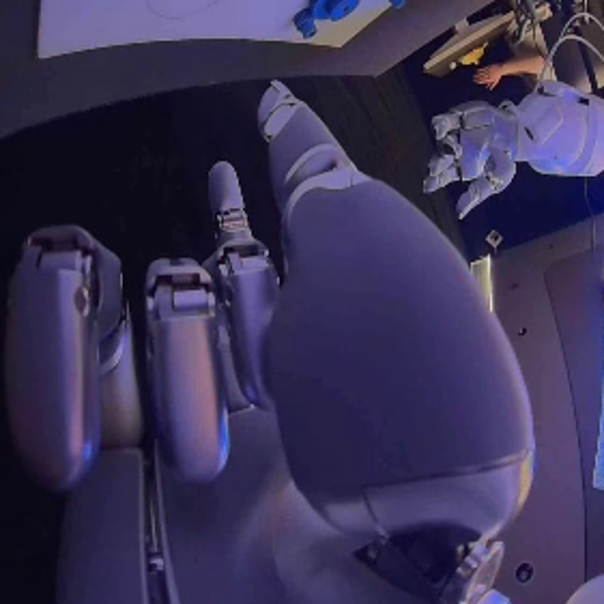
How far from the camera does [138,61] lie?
167mm

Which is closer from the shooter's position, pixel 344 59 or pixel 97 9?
pixel 97 9

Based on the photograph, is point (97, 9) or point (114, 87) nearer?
point (97, 9)

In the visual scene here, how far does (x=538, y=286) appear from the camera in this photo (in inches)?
75.25

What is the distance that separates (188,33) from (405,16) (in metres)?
0.37

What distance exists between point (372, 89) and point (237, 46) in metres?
1.52

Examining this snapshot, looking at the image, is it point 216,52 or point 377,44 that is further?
point 377,44

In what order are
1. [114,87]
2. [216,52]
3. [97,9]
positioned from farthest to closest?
1. [216,52]
2. [114,87]
3. [97,9]

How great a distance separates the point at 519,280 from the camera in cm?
212.9

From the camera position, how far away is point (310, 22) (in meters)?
0.22

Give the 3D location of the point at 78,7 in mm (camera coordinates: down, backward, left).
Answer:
(-117, -89, 121)

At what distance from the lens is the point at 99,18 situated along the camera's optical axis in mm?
106

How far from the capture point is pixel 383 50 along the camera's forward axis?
49.0cm

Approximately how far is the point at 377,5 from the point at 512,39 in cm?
154.2

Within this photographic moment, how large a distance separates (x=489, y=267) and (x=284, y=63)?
292.8cm

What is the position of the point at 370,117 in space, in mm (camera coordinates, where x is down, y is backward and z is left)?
(-766, -1354, -368)

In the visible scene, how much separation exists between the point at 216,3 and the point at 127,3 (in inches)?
2.73

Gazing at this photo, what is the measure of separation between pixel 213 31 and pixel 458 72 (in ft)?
8.38

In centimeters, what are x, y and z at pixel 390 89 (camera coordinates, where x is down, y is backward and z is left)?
(-115.4, -170.2, -62.2)

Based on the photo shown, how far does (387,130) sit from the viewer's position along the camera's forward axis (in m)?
1.52

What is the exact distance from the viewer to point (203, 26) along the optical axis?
173 mm

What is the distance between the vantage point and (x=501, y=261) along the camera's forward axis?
8.105 ft

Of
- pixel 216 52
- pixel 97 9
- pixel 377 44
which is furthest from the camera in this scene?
pixel 377 44
